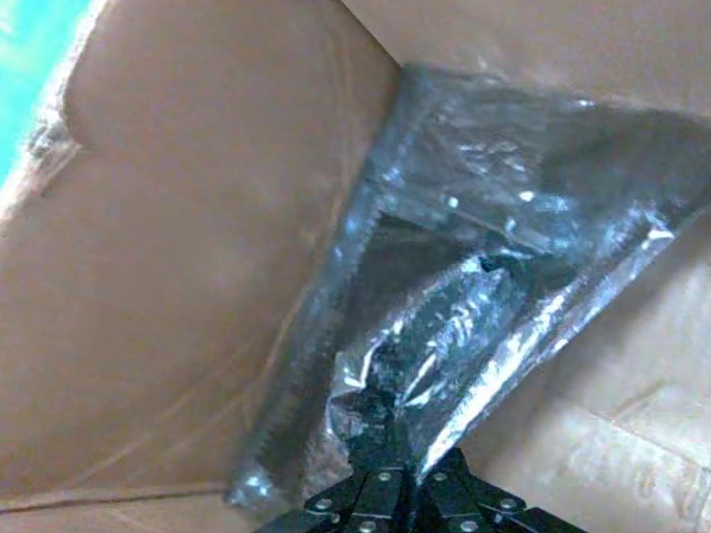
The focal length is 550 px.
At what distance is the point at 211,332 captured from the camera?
0.241m

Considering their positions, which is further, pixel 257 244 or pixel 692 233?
pixel 257 244

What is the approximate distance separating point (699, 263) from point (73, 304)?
0.737ft

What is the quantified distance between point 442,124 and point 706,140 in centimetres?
11.1

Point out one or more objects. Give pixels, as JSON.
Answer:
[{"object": "bag", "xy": [500, 269]}]

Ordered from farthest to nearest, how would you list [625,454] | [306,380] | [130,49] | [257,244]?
[306,380] > [257,244] > [625,454] > [130,49]

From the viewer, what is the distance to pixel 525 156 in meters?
0.233

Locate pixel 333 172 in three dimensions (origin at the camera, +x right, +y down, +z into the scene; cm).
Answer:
(-1.1, -4.5, 26.2)

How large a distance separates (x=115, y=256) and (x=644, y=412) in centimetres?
19.9

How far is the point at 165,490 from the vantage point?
0.824ft

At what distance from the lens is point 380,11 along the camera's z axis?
22.3 cm

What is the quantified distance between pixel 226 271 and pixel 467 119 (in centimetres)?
12.8

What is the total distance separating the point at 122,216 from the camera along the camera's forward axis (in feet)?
0.630

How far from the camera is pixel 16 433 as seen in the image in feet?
0.631

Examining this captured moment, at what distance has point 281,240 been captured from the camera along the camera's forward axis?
25.3 cm

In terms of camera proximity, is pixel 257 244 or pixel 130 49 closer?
pixel 130 49

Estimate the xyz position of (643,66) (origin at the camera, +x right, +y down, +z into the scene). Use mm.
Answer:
(99, -69, 179)

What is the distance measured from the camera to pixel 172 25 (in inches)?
7.09
